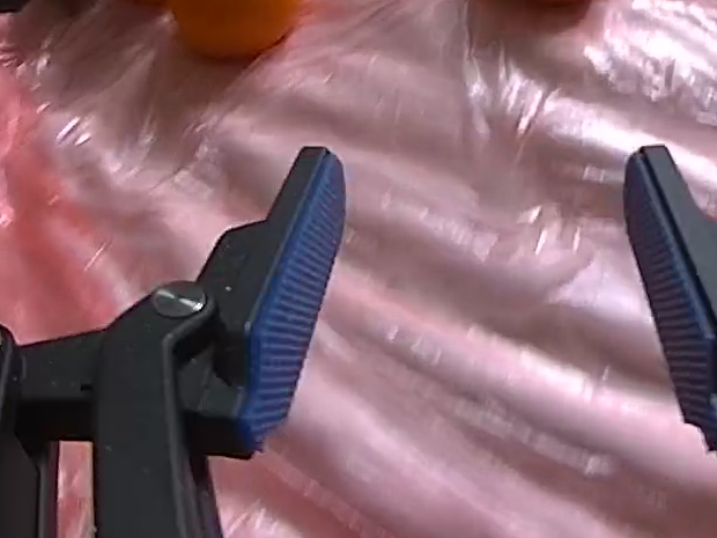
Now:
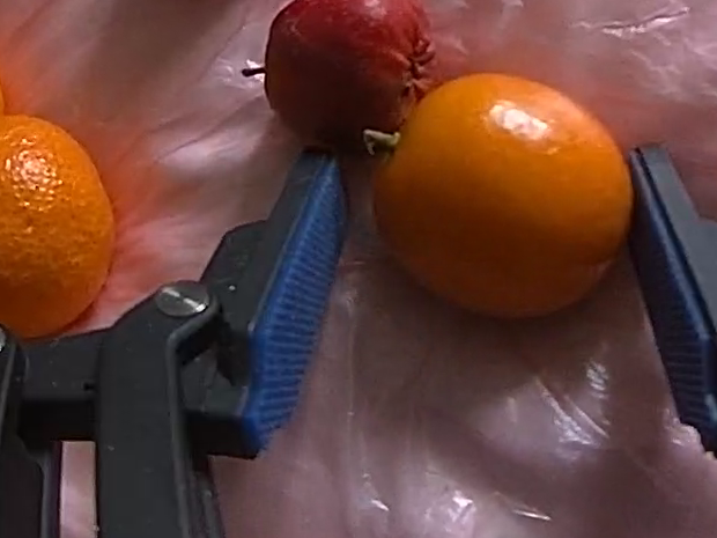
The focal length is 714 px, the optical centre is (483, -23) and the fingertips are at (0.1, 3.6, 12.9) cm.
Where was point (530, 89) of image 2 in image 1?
out of view
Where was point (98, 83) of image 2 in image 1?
out of view
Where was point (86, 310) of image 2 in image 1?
[282, 35]
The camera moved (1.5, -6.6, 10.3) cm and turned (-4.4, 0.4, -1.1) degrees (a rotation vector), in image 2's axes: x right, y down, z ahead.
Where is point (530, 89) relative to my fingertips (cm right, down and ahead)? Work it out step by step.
Match in image 1: out of view, so can't triangulate
Depth by eye ≈ 11.1 cm
Right of the camera = (x - centre x) · depth / focal length = (530 - 483) · 11.1 / 714 = 0.7 cm
Down from the camera = (y - centre y) · depth / focal length = (89 - (-23)) · 11.1 / 714 = 1.7 cm
Offset = (right, down, depth) - fingertips = (0.7, 1.7, 11.1) - (0.1, 3.6, 12.9) = (0.6, -1.9, -1.8) cm
Is that point where the fingertips would close? no
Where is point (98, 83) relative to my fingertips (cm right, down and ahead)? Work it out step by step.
Match in image 1: out of view, so can't triangulate
Depth by eye ≈ 14.2 cm
Right of the camera ≈ -8.6 cm
Down from the camera ≈ 2.4 cm
Offset = (right, down, depth) - fingertips = (-8.6, 2.4, 14.2) - (0.1, 3.6, 12.9) = (-8.7, -1.2, 1.3) cm
Is that point where the fingertips would close? no
